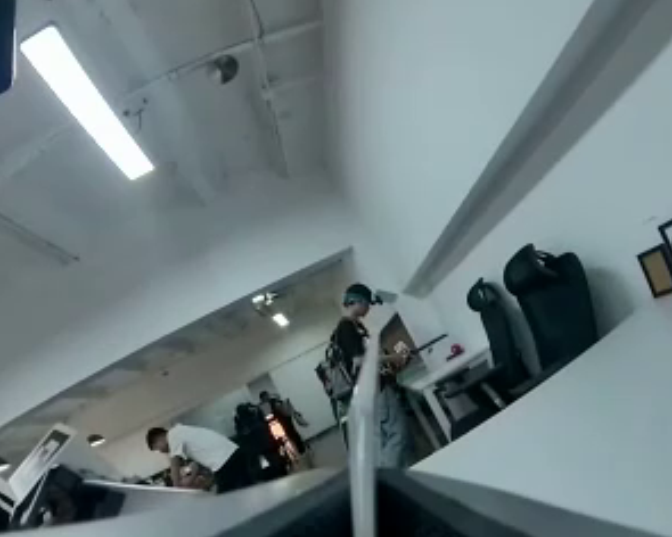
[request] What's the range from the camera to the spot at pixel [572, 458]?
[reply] Roughly 37.6 cm.
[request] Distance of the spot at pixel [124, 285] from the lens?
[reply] I'd estimate 313.3 cm.
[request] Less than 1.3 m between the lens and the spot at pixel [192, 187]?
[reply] no
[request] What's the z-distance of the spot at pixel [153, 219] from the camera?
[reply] 330.6 cm.
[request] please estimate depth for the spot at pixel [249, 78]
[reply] Looks like 229.8 cm.
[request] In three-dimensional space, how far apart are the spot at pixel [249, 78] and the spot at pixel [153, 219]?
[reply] About 175.5 cm.
